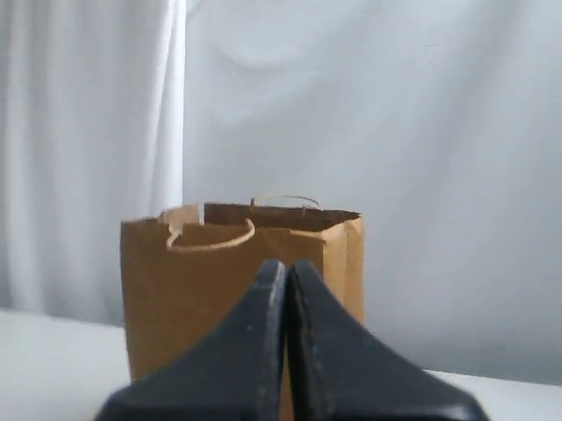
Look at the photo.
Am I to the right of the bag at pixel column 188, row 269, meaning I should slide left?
yes

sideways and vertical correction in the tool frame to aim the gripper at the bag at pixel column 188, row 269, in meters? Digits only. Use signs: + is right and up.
[-0.084, -0.134]

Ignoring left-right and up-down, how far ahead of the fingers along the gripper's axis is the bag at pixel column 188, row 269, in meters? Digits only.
0.253

